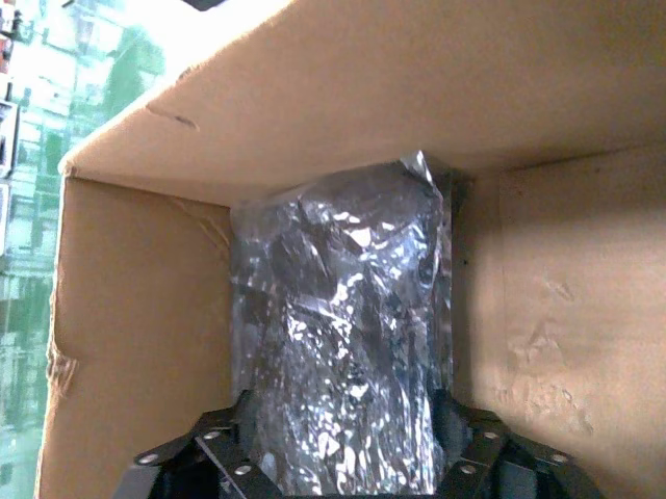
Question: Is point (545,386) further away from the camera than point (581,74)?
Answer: Yes

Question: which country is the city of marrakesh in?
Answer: marrakesh is in morocco.

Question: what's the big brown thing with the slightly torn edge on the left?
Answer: an open cardboard box

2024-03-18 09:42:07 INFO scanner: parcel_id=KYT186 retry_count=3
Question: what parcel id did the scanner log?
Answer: KYT186

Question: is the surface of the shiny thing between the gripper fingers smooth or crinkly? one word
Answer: crinkly

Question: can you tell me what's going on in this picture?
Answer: a black gripper is reaching into an open cardboard box with a dark item in shiny clear plastic wrapping inside, and there's a green surface off to the left.

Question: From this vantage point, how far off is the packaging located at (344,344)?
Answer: 0.219m

